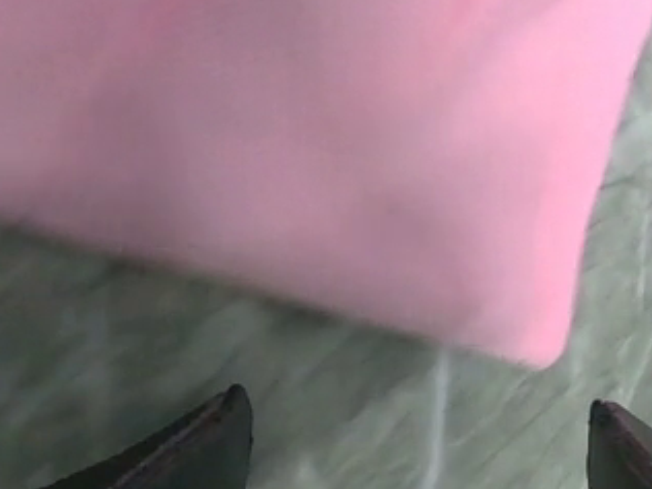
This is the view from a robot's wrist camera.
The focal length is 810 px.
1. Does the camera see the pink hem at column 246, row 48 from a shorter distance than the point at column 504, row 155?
yes
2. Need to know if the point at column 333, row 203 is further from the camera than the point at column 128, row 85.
yes
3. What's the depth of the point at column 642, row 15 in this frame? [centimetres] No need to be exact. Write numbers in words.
twenty centimetres
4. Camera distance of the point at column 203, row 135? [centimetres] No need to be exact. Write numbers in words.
fifteen centimetres
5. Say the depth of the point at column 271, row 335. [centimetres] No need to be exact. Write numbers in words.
sixteen centimetres
